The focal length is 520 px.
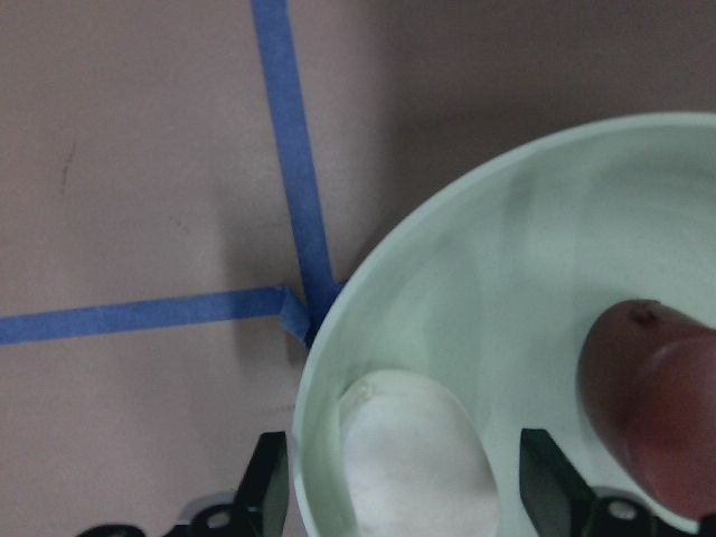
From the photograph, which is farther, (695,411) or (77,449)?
(77,449)

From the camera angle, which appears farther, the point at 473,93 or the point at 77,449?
the point at 77,449

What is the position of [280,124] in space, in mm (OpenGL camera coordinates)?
(-24, 43, -154)

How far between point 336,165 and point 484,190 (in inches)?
1.81

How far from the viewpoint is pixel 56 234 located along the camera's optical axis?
164 millimetres

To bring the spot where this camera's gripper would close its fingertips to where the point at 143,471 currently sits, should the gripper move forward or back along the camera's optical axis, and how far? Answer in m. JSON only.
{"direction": "forward", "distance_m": 0.030}

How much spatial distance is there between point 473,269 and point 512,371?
0.039 m

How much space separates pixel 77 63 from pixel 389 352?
0.126m

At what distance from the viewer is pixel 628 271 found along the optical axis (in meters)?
0.160

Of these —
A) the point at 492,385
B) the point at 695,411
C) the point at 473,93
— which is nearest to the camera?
the point at 695,411

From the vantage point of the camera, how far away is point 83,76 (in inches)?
5.91

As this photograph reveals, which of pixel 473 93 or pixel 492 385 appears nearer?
pixel 473 93

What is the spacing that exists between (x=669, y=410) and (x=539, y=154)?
0.072 m

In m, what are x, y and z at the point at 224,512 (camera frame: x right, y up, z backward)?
(-0.028, -0.050, -0.108)

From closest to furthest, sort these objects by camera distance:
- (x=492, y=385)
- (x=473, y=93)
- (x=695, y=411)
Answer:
1. (x=695, y=411)
2. (x=473, y=93)
3. (x=492, y=385)

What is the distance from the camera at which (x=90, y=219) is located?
16.3 centimetres

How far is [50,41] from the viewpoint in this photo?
0.483 ft

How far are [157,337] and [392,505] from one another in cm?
9.4

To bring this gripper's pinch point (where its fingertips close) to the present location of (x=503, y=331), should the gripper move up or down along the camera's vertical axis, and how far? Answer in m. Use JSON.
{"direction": "up", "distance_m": 0.038}

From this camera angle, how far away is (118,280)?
169mm

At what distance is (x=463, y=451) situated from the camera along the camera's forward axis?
143mm

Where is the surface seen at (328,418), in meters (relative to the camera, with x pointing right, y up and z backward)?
(-0.010, -0.047, -0.164)

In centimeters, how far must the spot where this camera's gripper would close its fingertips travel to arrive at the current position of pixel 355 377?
2.8

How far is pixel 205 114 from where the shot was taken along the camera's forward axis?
6.02 inches

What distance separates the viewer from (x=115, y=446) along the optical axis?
7.38 inches

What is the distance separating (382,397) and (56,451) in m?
0.127

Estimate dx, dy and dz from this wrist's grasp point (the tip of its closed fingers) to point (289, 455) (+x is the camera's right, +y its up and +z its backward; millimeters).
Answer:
(-37, -7, -20)
